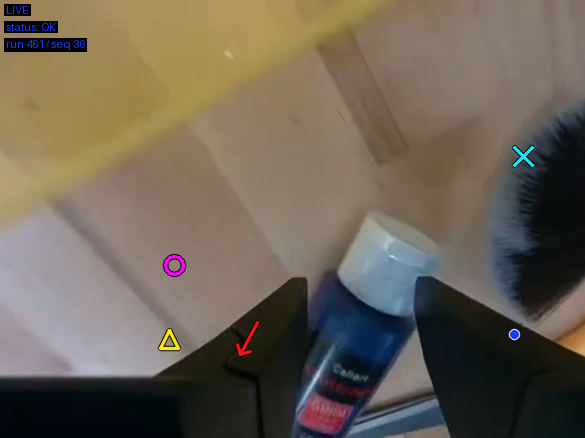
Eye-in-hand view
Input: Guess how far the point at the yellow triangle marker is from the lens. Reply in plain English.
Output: Estimated at 15 centimetres.
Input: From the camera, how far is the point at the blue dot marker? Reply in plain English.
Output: Around 7 centimetres.
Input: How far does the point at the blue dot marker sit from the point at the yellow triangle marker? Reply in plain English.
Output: Estimated: 12 centimetres.
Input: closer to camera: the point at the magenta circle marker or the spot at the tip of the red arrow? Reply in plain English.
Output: Pretty sure it's the spot at the tip of the red arrow.
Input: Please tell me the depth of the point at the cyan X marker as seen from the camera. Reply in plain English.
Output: About 12 centimetres.
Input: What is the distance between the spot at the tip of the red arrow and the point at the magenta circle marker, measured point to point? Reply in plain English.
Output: Roughly 8 centimetres.
